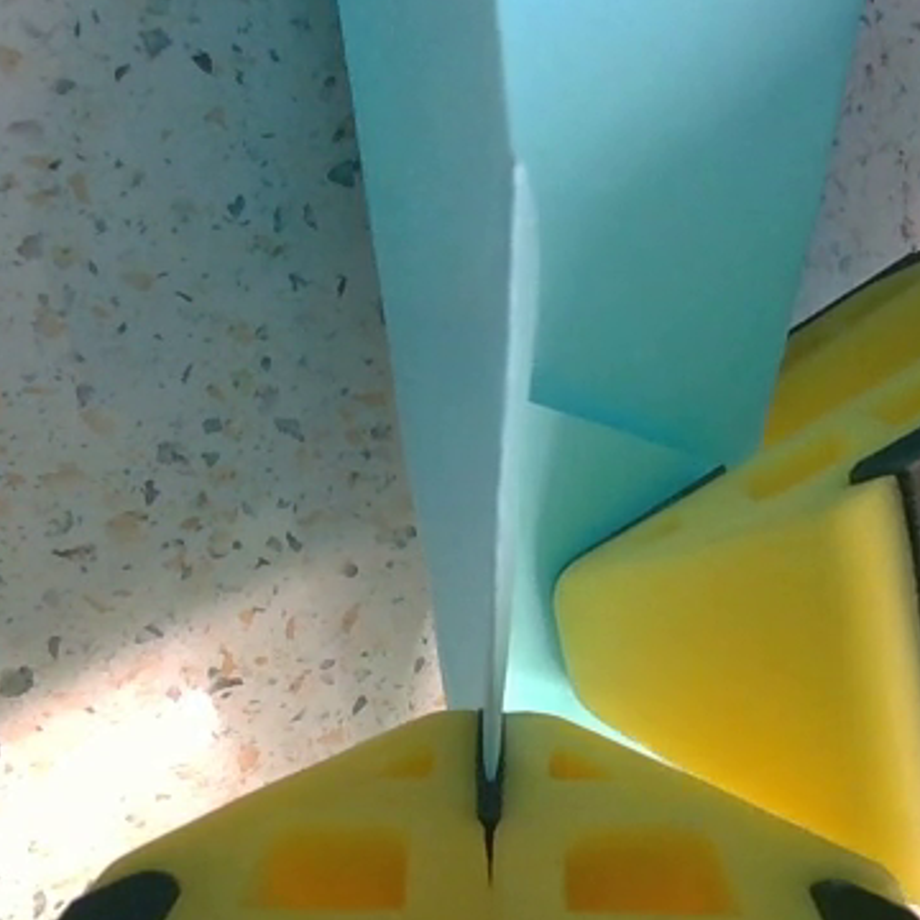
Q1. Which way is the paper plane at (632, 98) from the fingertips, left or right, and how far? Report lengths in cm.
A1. 1.3 cm to the right to line up with the paper plane at (632, 98).

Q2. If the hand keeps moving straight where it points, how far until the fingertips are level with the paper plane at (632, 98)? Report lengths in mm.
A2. Approx. 28 mm.

